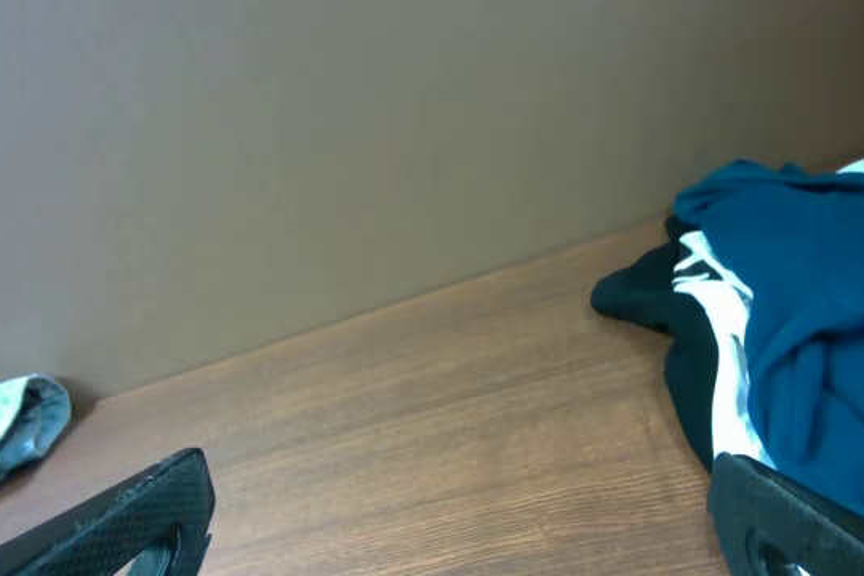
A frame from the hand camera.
Measured at the fingertips, my distance to the black garment located at (634,296) is 373 millimeters.
